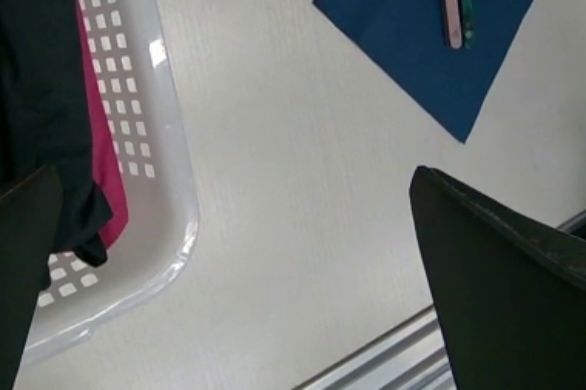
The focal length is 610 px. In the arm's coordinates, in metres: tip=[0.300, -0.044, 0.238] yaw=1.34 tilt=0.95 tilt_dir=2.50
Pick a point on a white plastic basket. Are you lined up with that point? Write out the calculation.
White plastic basket: at (128, 117)
Going straight down, the gripper lands at: (85, 139)
Gap right in the image: about 0.023 m
Gap up in the image: about 0.008 m
Image right, in the arm's axes = (cos(yaw), sin(yaw)) = (cos(1.34), sin(1.34)) = (0.229, 0.973)
Image up, in the arm's axes = (-sin(yaw), cos(yaw)) = (-0.973, 0.229)
Move = gap right * image right + gap up * image up = 0.023 * (0.229, 0.973) + 0.008 * (-0.973, 0.229) = (-0.003, 0.024) m
Target = tip + move = (0.300, -0.044) + (-0.003, 0.024) = (0.297, -0.020) m
Distance to move = sqrt((-0.003)^2 + 0.024^2) = 0.024 m
Lined up (within 0.02 m)? 0.024 >= 0.02, so no
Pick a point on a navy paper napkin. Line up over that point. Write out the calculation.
Navy paper napkin: at (483, 40)
Going straight down, the gripper lands at: (85, 139)
Gap right in the image: about 0.374 m
Gap up in the image: about 0.062 m
Image right, in the arm's axes = (cos(yaw), sin(yaw)) = (cos(1.34), sin(1.34)) = (0.229, 0.973)
Image up, in the arm's axes = (-sin(yaw), cos(yaw)) = (-0.973, 0.229)
Move = gap right * image right + gap up * image up = 0.374 * (0.229, 0.973) + 0.062 * (-0.973, 0.229) = (0.025, 0.378) m
Target = tip + move = (0.300, -0.044) + (0.025, 0.378) = (0.325, 0.334) m
Distance to move = sqrt(0.025^2 + 0.378^2) = 0.379 m
Already lined up (within 0.02 m)? 0.379 >= 0.02, so no
